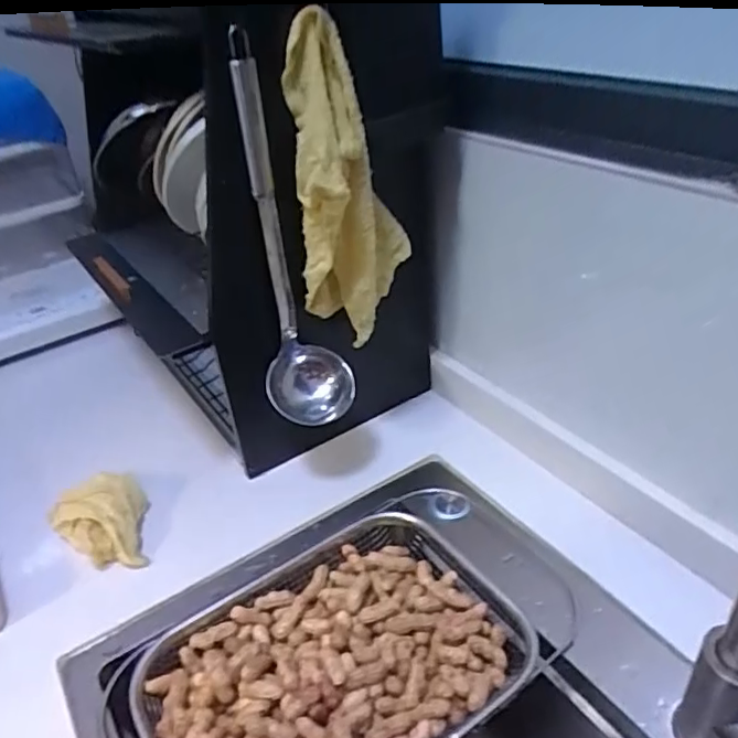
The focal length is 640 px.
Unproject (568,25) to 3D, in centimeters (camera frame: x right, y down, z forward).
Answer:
(23.0, -39.4, 73.2)

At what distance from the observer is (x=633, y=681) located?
0.481 meters

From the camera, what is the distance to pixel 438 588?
0.577 metres

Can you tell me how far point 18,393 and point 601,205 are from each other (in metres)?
0.807

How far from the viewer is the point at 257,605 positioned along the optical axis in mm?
569

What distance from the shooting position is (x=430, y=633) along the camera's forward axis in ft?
1.787

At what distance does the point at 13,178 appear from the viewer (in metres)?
1.037

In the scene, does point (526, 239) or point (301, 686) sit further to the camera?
point (526, 239)

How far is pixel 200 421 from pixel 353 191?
0.381 meters

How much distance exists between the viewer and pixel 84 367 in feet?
3.023

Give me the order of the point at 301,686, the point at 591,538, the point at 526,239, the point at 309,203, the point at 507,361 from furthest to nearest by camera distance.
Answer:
the point at 507,361 > the point at 526,239 > the point at 591,538 > the point at 309,203 > the point at 301,686

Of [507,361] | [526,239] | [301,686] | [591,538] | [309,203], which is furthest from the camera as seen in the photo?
[507,361]

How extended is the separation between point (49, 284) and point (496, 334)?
644 millimetres

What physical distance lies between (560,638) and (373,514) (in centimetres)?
20.7

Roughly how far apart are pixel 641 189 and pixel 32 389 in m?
0.829

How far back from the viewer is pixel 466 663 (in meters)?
0.523

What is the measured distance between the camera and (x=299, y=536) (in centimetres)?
61.7

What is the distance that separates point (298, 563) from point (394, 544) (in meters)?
0.094

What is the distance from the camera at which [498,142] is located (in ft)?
1.773

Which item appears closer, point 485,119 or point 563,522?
point 485,119

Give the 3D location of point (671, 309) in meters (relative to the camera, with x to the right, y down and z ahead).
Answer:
(0.387, -0.076, 0.816)

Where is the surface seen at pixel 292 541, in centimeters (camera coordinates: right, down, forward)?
(-7.3, 16.6, 61.5)

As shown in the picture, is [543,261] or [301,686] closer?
[301,686]
